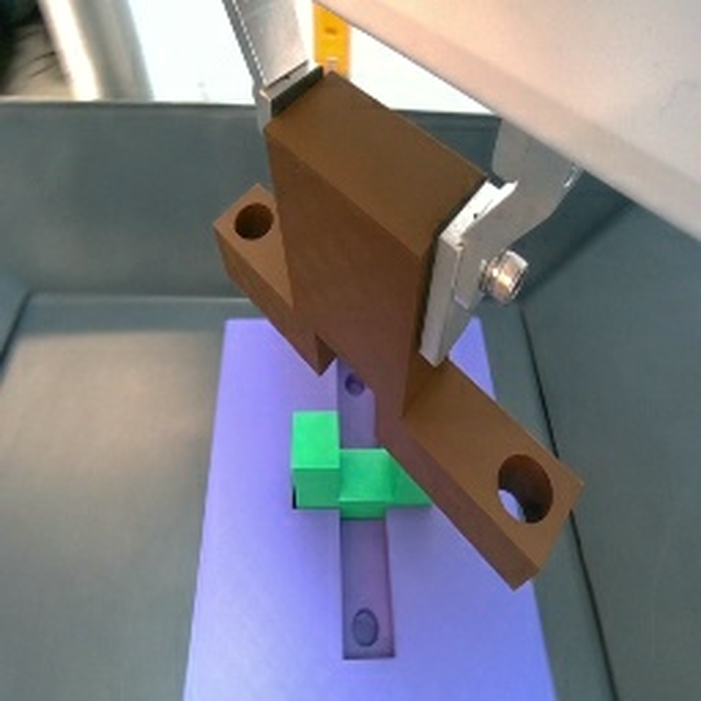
In the comparison between the point at (162, 444) and the board @ (261, 538), the closer to the camera is the board @ (261, 538).
The z-distance from the camera to the point at (31, 179) is 38.1cm.
The distance of the point at (351, 414) from the board @ (261, 538) is about 11.0cm.
From where the picture was taken, the point at (398, 297) is about 12.2cm away.
The vector from the point at (398, 297) to the point at (151, 606) has a length of 30.5cm.
Weighing the point at (351, 414) against the point at (324, 538) for camera distance, the nearer is the point at (324, 538).
Relative to the camera, the point at (151, 606) sits at a depth of 32.6cm.
The vector from the point at (31, 179) to the point at (162, 444) has a length of 21.5cm.
